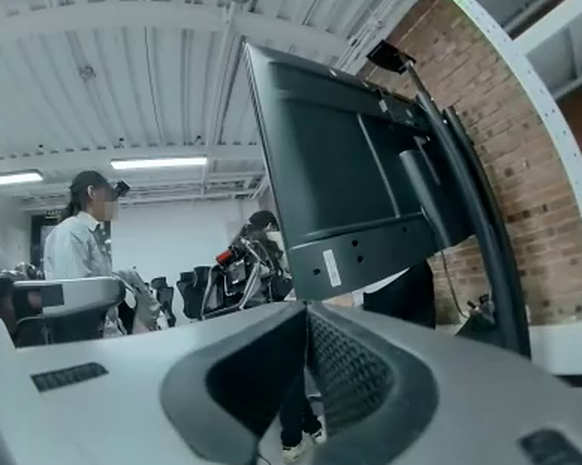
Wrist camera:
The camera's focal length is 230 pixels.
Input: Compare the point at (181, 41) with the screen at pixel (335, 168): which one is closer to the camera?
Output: The screen at pixel (335, 168) sits closer.
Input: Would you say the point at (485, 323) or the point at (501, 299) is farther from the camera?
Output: That's the point at (485, 323).
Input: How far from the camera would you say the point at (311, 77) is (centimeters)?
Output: Depth: 54.4 centimeters.
